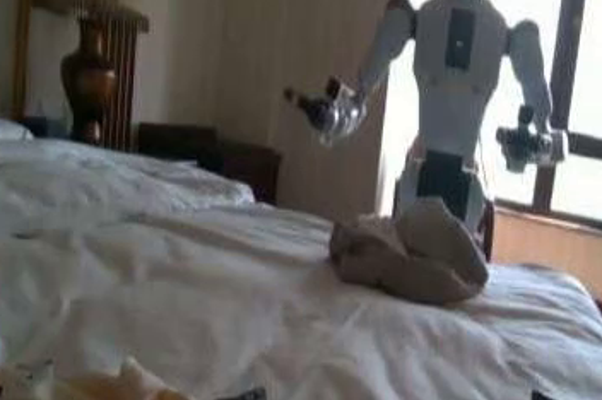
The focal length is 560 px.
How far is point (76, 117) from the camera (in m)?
2.25
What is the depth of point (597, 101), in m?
4.51
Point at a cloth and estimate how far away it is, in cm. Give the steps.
Location: (366, 258)
Endpoints: (342, 279), (473, 240)
Span in the image = sqrt((473 - 342)**2 + (279 - 240)**2) = 137 px
Physical span ~ 29.2 cm
Depth = focal length * physical span / span in the image = 560 * 29.2 / 137 = 119.4 cm
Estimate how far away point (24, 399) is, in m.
0.46
